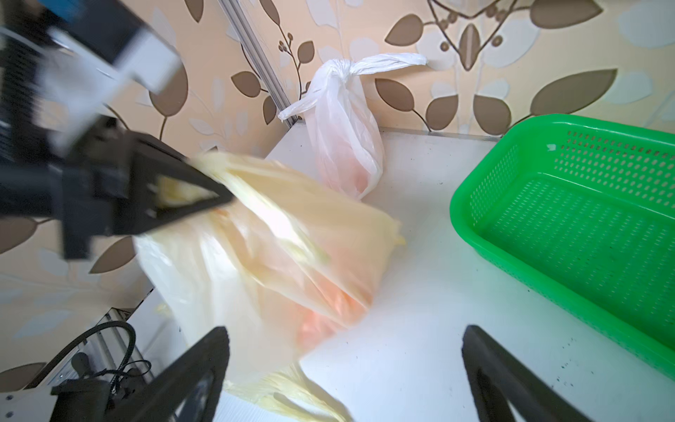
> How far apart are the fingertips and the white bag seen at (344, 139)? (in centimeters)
~40.7 centimeters
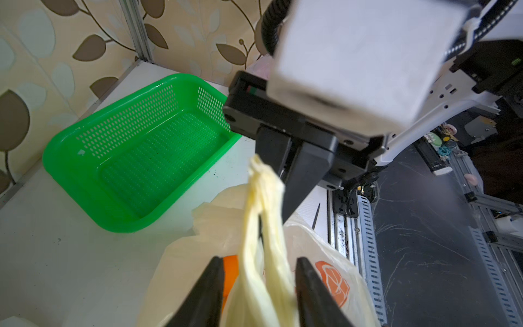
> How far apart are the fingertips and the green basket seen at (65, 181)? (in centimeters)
~42.7 centimeters
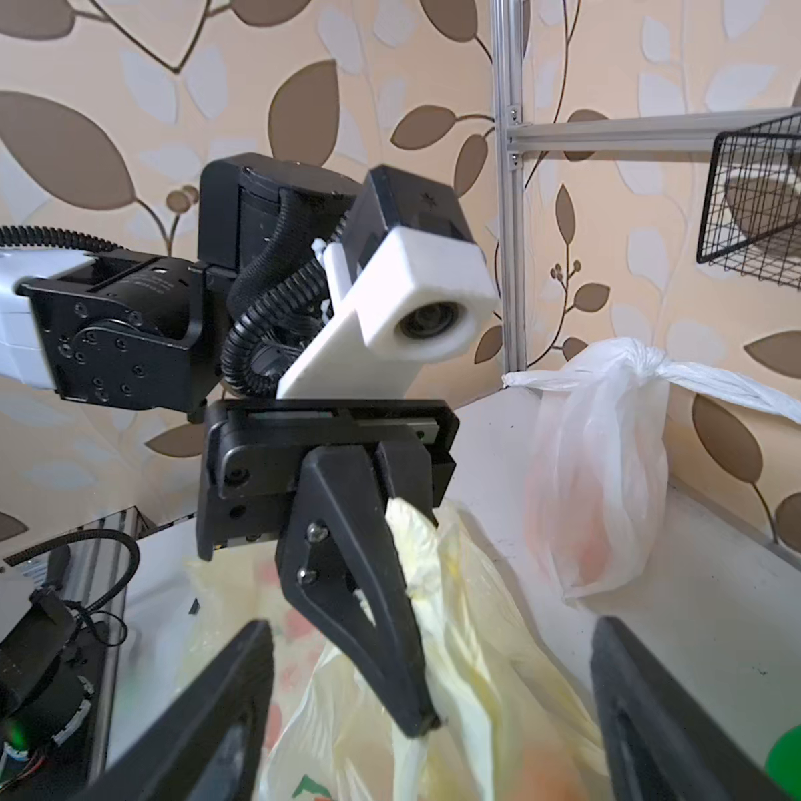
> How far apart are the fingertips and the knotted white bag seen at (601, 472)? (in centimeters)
~41.0 centimeters
